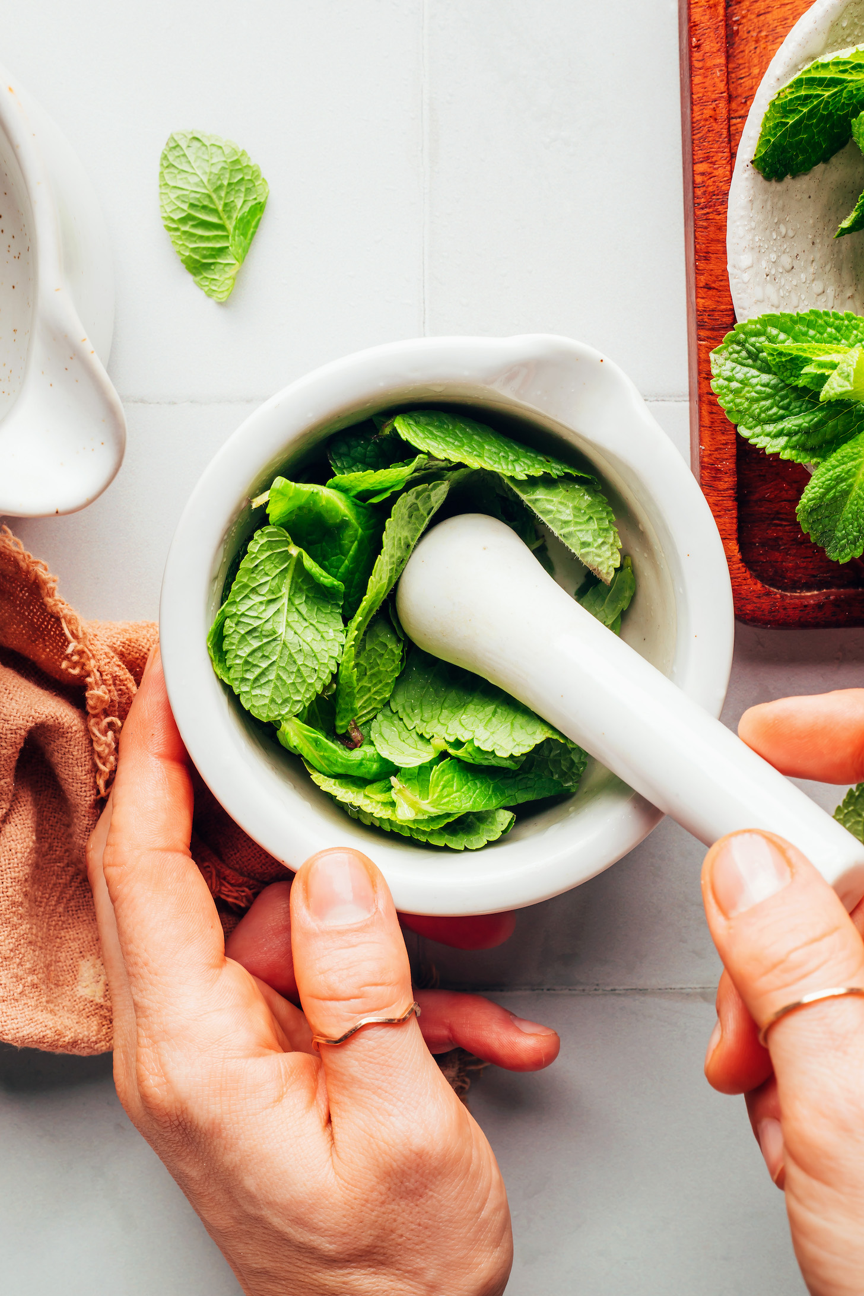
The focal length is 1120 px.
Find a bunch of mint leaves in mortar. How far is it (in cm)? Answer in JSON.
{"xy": [363, 651], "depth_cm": 21.5}
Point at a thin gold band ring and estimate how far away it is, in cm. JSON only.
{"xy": [369, 1023], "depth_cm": 20.4}
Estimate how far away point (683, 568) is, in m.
0.199
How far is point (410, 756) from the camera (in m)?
0.205
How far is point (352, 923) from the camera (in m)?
0.198
